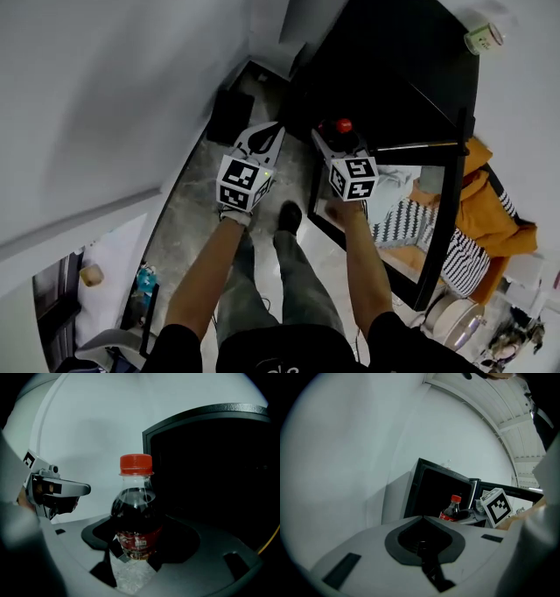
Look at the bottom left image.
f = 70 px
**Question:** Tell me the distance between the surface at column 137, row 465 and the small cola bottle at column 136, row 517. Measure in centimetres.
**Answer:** Looks like 4.6 centimetres.

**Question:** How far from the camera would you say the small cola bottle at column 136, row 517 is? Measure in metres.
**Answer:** 0.055 metres or so.

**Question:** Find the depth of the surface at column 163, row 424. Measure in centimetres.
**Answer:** Around 12.7 centimetres.

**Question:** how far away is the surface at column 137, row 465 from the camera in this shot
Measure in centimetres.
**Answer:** Its depth is about 5.7 centimetres.

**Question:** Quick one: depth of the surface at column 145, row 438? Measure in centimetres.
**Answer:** About 18.4 centimetres from the camera.

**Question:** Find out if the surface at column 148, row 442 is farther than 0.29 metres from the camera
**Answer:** no

